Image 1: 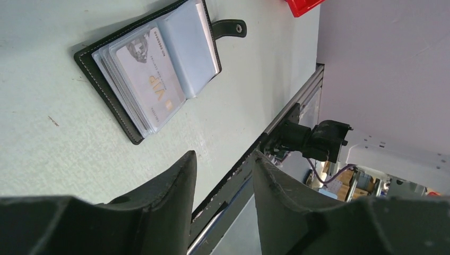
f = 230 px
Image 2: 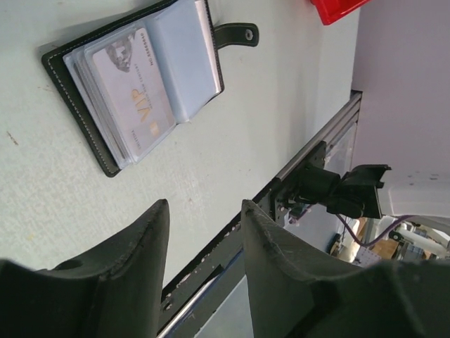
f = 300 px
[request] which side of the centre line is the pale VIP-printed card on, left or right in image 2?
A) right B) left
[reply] B
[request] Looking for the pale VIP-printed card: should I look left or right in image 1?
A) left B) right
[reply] A
